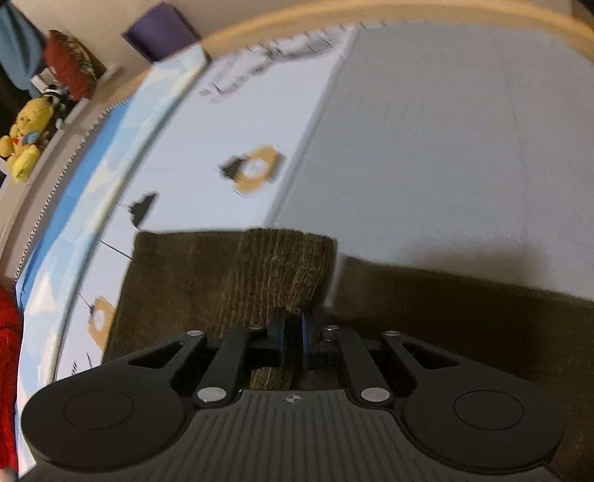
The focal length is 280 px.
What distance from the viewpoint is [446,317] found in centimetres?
12.6

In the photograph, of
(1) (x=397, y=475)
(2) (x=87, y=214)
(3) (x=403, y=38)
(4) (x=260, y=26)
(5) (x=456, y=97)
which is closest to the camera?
(1) (x=397, y=475)

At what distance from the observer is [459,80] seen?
20.2cm

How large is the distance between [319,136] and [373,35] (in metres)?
0.22

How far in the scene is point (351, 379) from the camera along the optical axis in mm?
63

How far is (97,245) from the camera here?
364mm

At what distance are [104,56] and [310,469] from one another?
1.38 m

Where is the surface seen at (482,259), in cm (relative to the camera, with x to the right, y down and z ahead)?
(11.6, 0.7, 14.3)

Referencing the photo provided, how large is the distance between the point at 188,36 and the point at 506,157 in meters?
1.13

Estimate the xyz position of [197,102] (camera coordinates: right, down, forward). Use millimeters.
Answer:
(-166, -248, 406)

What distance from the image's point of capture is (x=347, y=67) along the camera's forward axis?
0.905 feet

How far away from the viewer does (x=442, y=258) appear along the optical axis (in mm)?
156

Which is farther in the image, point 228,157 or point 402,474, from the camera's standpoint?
point 228,157

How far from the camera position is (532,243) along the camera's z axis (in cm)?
13.0

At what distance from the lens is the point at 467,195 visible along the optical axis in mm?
163

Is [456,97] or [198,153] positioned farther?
[198,153]

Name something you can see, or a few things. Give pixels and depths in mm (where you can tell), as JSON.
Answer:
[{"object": "pant leg", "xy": [281, 270]}, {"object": "pants", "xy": [463, 315], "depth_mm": 122}]

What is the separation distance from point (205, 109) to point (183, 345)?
396 mm
